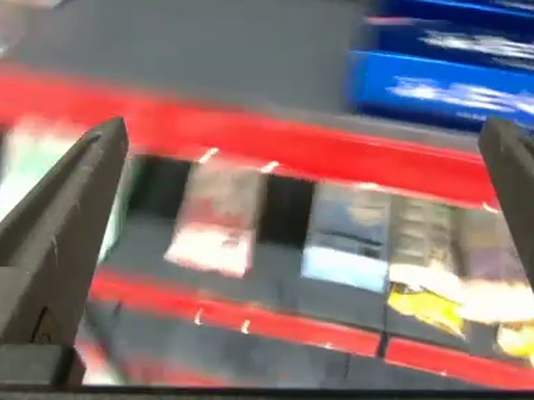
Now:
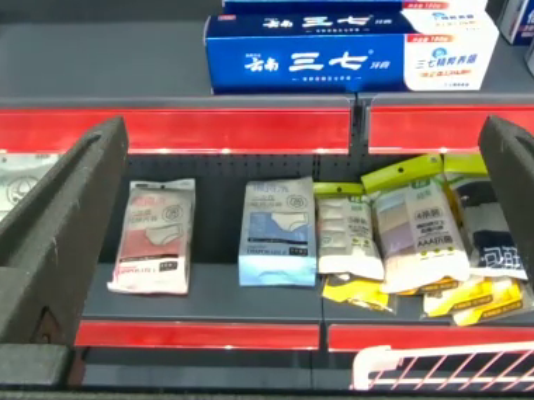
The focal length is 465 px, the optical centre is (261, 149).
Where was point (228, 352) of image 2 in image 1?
hidden
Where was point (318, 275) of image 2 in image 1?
[387, 282]
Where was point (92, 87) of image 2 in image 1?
[197, 77]
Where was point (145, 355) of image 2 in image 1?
hidden
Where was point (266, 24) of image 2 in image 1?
[434, 41]
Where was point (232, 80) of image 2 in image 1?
[378, 100]
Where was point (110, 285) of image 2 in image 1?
[166, 256]
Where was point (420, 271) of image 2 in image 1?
[505, 304]
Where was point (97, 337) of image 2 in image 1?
[149, 299]
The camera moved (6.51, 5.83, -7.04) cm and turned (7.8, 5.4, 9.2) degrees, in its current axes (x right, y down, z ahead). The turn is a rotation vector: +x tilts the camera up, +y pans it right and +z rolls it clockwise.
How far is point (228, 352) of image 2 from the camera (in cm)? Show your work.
In image 1: hidden, so can't triangulate
Estimated depth ≈ 97.6 cm
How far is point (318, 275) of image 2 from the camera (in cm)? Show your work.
In image 1: (387, 282)
Lens distortion: small
Without the rotation = (387, 282) rotated by (-7.8, -5.4, -9.2) degrees = (371, 330)
Parallax in y = 330 - 275 = 55 px
Pixels from centre = 330 - 149 = 181 px
Depth = (focal length × move down - pixels from centre × move ahead) / parallax = (465 × 5.83 - 181 × (-7.04)) / 55 = (2710.95 - (-1274.24)) / 55 = 3985.19 / 55 = 72.5 cm
